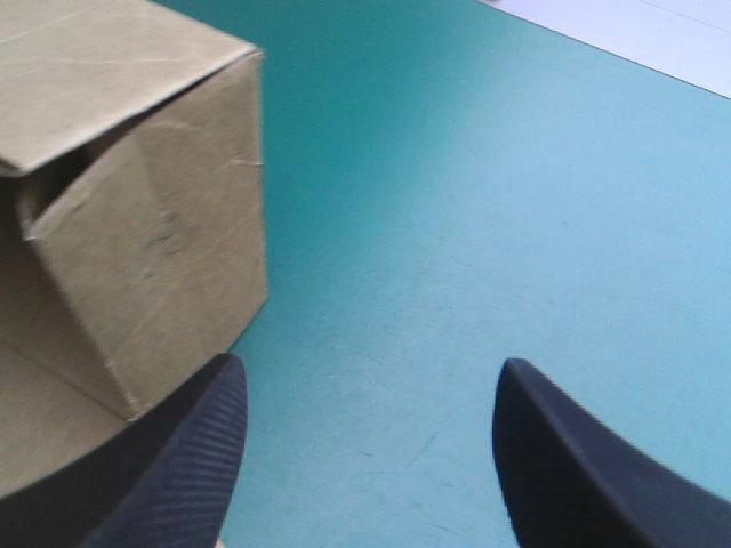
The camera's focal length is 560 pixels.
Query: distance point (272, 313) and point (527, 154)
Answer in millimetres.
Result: 235
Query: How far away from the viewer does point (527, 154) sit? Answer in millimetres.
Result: 442
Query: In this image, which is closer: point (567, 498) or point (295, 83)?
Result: point (567, 498)
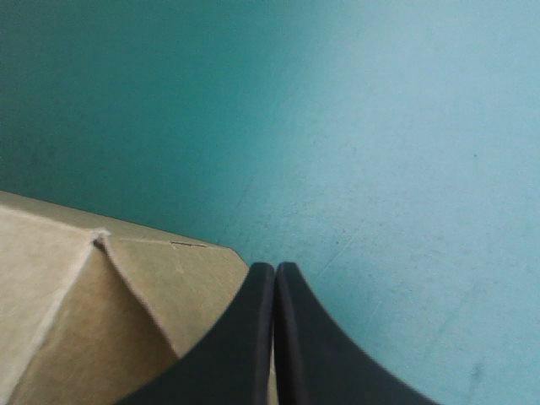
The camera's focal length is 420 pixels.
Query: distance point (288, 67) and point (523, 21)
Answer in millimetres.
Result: 189
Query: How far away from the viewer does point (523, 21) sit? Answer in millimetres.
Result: 333
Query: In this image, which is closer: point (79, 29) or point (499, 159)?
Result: point (499, 159)
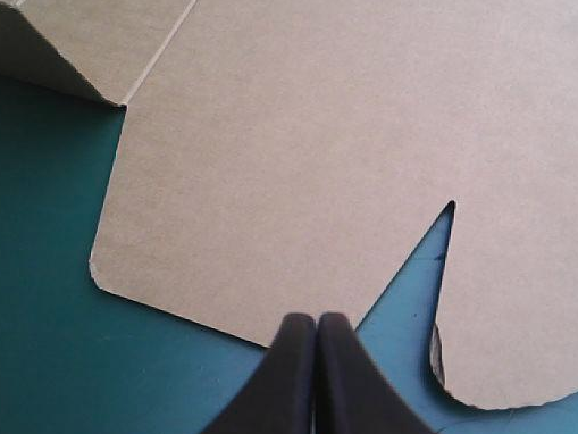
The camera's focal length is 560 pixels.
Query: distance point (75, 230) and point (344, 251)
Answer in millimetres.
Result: 126
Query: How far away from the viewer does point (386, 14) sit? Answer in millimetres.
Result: 333
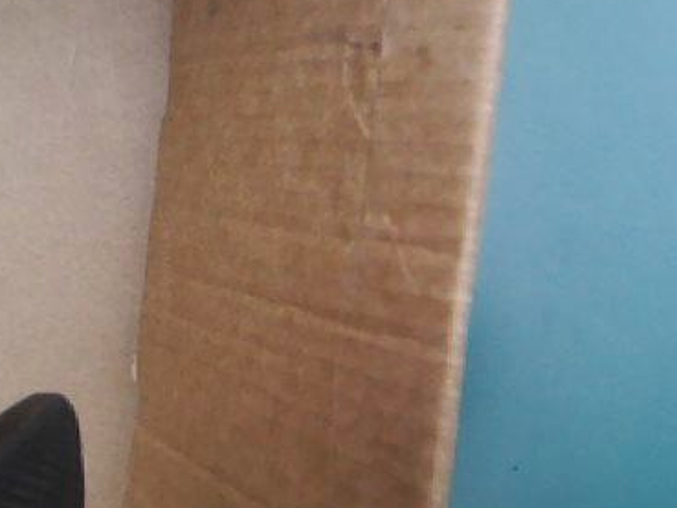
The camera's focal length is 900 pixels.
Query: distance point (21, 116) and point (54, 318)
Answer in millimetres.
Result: 50
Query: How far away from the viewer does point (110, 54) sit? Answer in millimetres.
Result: 224
